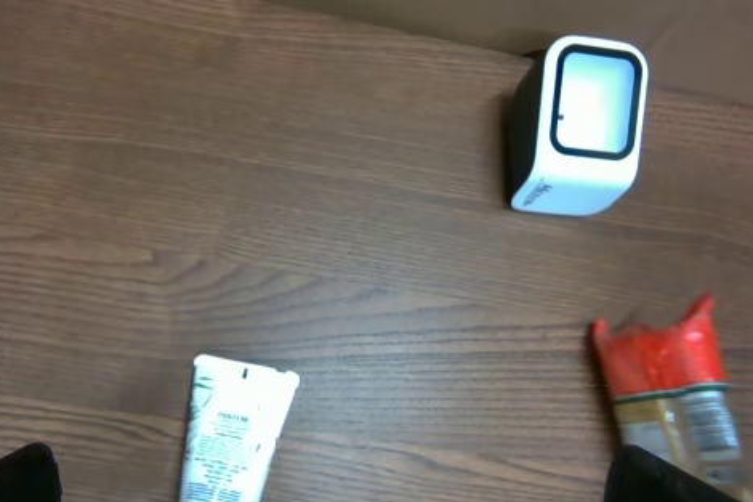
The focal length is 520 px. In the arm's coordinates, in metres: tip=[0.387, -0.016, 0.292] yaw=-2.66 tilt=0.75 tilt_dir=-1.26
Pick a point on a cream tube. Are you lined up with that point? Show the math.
Cream tube: at (229, 465)
Where the gripper would land, going straight down: (257, 447)
Error right in the picture ≈ -0.018 m
Error up in the picture ≈ -0.012 m
Picture right, in the arm's axes = (cos(yaw), sin(yaw)) = (cos(-2.66), sin(-2.66)) = (-0.886, -0.463)
Picture up, in the arm's axes = (-sin(yaw), cos(yaw)) = (0.463, -0.886)
Move = error right × picture right + error up × picture up = -0.018 × (-0.886, -0.463) + (-0.012) × (0.463, -0.886) = (0.010, 0.019) m
New position = tip + move = (0.387, -0.016) + (0.010, 0.019) = (0.397, 0.003) m
Distance to move = √(0.010² + 0.019²) = 0.021 m
Lined up (within 0.02 m)? 0.021 ≥ 0.02, so no
